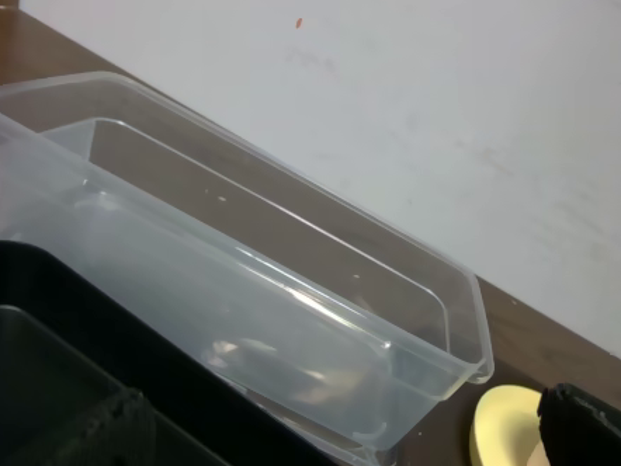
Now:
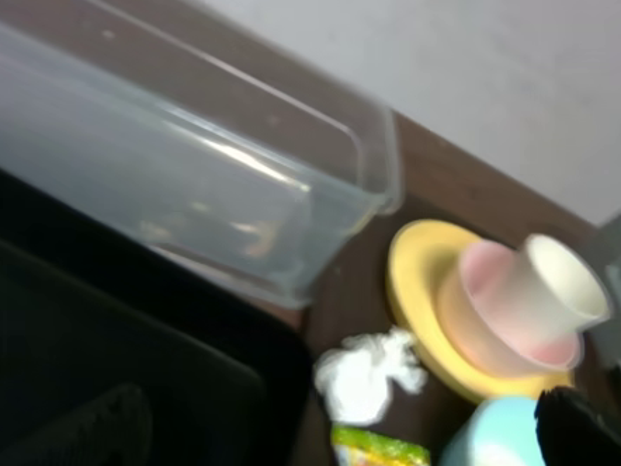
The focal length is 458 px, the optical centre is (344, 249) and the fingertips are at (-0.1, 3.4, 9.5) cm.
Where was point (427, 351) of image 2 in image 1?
out of view
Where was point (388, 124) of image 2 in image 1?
[476, 292]
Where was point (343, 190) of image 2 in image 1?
[429, 352]
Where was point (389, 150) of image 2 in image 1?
[479, 318]
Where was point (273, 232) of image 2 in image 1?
[353, 386]
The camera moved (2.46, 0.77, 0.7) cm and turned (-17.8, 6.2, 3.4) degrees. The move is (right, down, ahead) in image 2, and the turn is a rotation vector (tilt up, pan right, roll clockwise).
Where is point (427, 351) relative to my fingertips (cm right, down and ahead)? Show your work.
In image 1: out of view, so can't triangulate
Estimated depth ≈ 32.7 cm
Right of the camera = (x - centre x) × depth / focal length = (427 - 344) × 32.7 / 458 = 5.9 cm
Down from the camera = (y - centre y) × depth / focal length = (351 - 249) × 32.7 / 458 = 7.3 cm
From the fingertips = (right, down, depth) - fingertips = (5.9, 7.3, 32.7) - (-0.1, 3.4, 9.5) = (6.0, 3.9, 23.2) cm
Between the fingers? no
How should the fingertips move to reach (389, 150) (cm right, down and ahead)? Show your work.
In image 1: (479, 318)
Lens distortion: small
Without the rotation = (479, 318) rotated by (17.8, -6.2, -3.4) degrees = (426, 168)
Disparity in x = 426 - 389 = 37 px
Pixels from centre = 426 - 344 = 82 px
Depth = (focal length × move right - pixels from centre × move ahead) / disparity = (458 × 2.46 - 82 × 0.7) / 37 = (1126.68 - 57.4) / 37 = 1069.28 / 37 = 28.9 cm
Right of the camera = (x - centre x) × depth / focal length = (389 - 344) × 28.9 / 458 = 2.8 cm
Down from the camera = (y - centre y) × depth / focal length = (150 - 249) × 28.9 / 458 = -6.2 cm
From the fingertips = (right, down, depth) - fingertips = (2.8, -6.2, 28.9) - (-0.1, 3.4, 9.5) = (2.9, -9.6, 19.4) cm
Between the fingers? no
